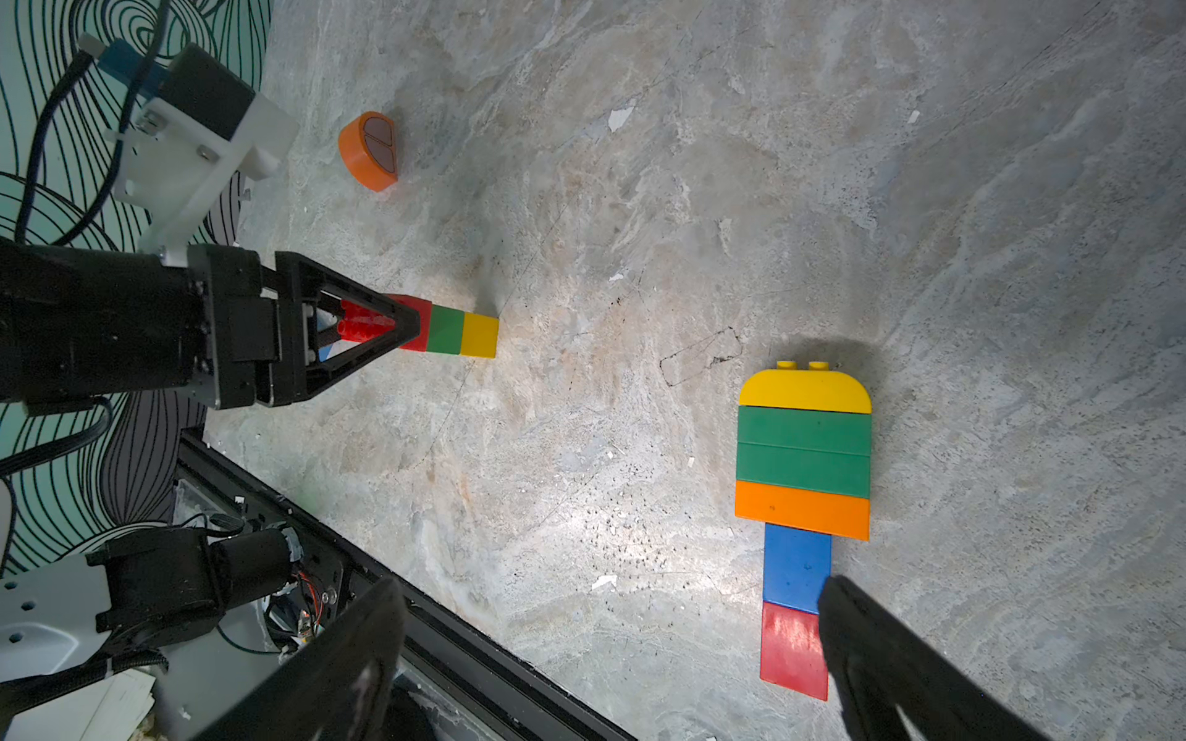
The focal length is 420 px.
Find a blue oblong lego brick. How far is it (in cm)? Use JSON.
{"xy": [797, 569], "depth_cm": 21.8}
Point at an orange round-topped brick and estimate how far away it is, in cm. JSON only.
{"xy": [368, 134], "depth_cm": 40.3}
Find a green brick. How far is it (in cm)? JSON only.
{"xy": [784, 428], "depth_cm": 22.4}
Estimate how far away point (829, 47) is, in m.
0.254
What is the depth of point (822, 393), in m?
0.217
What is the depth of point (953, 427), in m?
0.218
